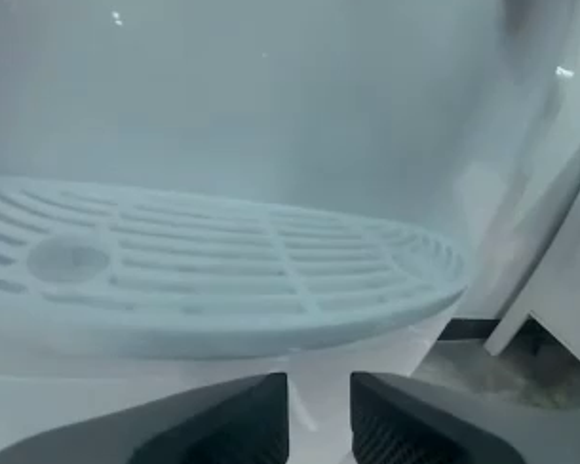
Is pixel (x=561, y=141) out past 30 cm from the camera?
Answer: yes
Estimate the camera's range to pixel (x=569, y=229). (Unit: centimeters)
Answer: 64.0 cm
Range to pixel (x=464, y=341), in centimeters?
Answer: 90.5 cm
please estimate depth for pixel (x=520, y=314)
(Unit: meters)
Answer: 0.802 m
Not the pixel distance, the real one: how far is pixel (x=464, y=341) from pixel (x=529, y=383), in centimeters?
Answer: 29.6 cm
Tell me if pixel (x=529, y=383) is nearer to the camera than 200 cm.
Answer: yes
